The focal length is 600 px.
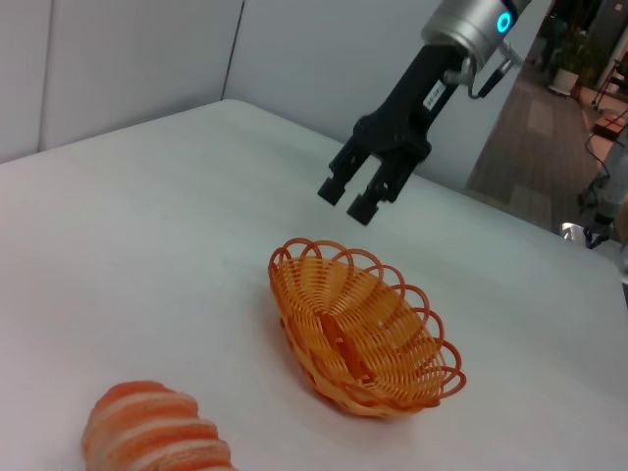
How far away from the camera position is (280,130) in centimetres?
84.4

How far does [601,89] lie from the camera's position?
4.666 m

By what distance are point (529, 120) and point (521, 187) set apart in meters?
1.612

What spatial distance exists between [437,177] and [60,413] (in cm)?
65.4

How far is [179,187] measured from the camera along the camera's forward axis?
60.2cm

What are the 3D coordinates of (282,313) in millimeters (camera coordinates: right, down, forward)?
(-18, 54, 427)

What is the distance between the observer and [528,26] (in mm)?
758

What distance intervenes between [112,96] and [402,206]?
0.357m

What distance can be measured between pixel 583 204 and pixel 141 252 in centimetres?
260.5

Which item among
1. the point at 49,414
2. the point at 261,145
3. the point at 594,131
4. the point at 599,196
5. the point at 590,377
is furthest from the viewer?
the point at 594,131

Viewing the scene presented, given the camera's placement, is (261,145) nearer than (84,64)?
No

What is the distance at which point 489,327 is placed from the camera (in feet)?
1.789

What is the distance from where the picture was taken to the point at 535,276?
67.1 centimetres

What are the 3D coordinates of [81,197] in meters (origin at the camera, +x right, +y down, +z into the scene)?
(-0.199, -0.036, 0.530)

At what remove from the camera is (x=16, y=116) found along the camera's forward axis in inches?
21.03

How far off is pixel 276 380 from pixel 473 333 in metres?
0.210

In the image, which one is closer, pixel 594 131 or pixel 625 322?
pixel 625 322

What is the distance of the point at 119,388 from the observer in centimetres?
30.6

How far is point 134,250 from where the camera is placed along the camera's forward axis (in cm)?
48.4

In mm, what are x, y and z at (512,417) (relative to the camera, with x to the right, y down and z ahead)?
(151, 132, 443)

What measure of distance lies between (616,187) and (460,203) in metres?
1.794

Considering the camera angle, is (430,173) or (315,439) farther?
(430,173)

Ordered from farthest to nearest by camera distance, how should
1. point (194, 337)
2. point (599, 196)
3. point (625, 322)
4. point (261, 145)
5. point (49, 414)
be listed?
1. point (599, 196)
2. point (261, 145)
3. point (625, 322)
4. point (194, 337)
5. point (49, 414)
